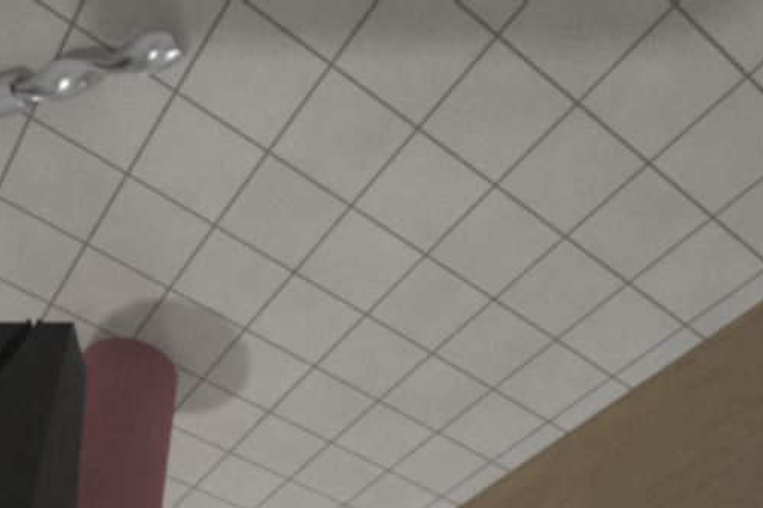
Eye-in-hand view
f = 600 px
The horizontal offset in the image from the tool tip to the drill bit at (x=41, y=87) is 4 centimetres to the left.
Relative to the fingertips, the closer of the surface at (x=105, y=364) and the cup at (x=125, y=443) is the cup at (x=125, y=443).
